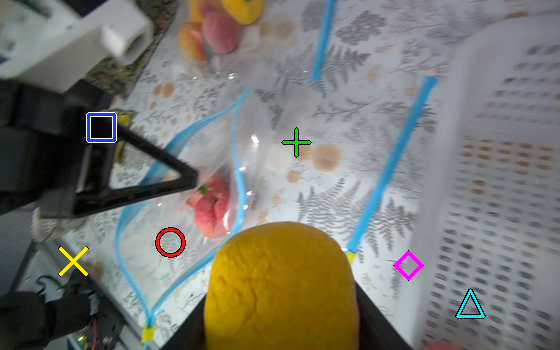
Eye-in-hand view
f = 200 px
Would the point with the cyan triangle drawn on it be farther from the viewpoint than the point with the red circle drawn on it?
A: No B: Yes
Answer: A: No
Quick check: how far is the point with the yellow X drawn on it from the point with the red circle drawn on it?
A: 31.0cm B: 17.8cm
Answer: A: 31.0cm
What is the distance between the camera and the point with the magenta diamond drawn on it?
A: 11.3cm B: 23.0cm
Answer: B: 23.0cm
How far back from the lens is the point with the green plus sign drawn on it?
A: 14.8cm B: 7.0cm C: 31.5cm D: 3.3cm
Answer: C: 31.5cm
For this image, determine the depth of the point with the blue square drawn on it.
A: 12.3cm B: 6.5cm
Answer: A: 12.3cm
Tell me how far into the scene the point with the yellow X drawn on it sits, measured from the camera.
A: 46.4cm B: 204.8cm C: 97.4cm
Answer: A: 46.4cm
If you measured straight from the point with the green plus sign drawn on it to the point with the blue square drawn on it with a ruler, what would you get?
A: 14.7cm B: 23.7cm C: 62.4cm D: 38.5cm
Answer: B: 23.7cm
